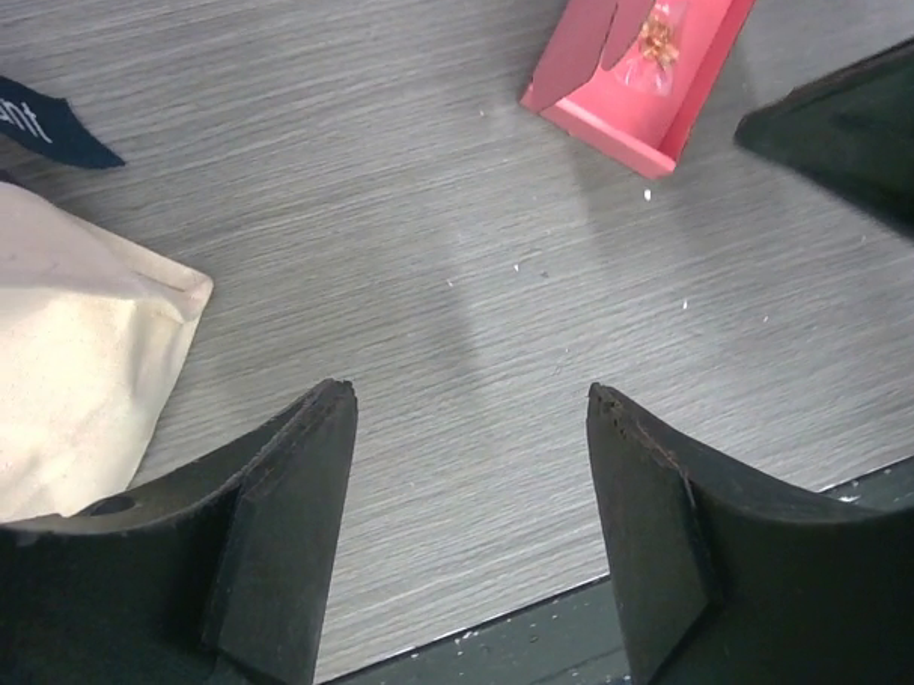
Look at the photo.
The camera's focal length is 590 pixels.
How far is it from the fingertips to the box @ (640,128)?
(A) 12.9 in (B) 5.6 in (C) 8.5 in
C
